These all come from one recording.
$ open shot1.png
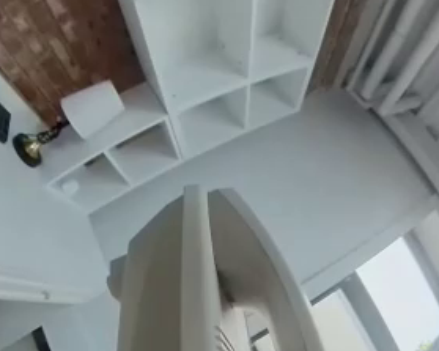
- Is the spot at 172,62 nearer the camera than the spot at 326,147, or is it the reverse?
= spot at 172,62
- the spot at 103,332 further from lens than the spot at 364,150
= No.
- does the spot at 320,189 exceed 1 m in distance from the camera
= Yes.
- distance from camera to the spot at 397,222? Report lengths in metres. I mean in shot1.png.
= 1.3
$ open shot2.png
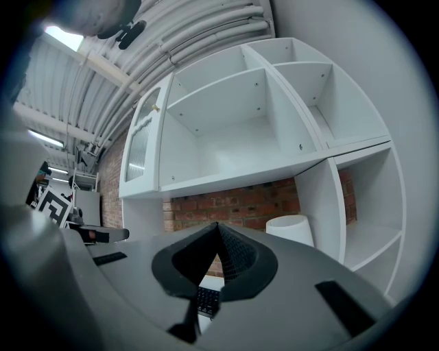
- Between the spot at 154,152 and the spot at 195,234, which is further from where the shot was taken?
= spot at 154,152
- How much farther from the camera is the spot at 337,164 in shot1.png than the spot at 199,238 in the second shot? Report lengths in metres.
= 1.4
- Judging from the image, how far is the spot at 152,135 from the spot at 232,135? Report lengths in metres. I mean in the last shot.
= 0.3
